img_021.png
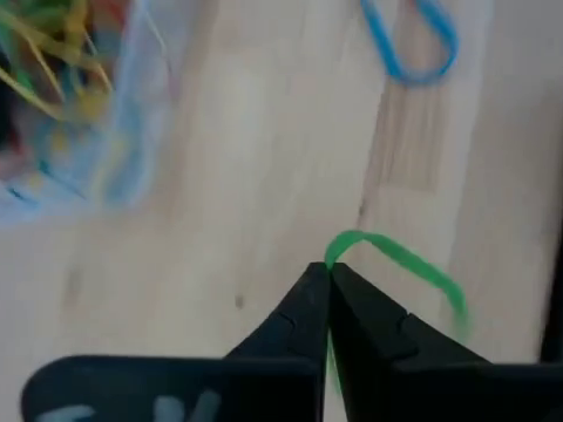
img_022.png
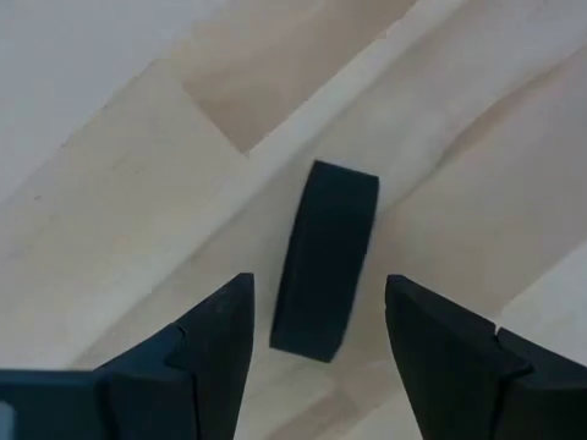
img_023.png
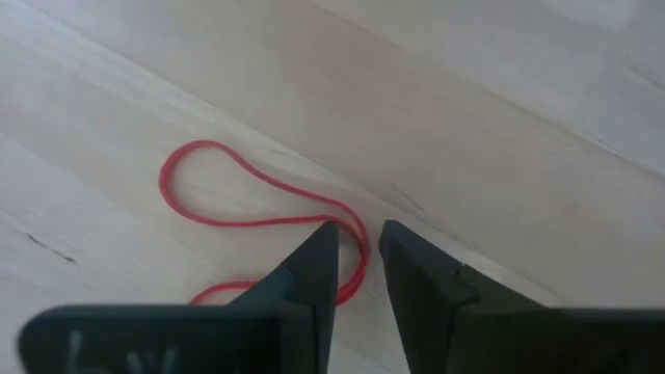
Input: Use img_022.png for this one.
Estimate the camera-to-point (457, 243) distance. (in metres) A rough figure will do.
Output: 0.13
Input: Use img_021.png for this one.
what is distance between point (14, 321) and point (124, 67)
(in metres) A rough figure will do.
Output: 0.14
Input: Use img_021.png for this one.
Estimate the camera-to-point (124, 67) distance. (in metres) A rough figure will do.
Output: 0.19
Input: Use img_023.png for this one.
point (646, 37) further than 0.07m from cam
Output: Yep.
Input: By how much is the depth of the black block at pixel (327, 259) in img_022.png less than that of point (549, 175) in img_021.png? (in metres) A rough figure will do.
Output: 0.06
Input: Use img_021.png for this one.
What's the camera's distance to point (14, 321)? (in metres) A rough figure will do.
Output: 0.20
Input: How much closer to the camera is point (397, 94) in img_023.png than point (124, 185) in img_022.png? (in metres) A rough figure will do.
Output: 0.03
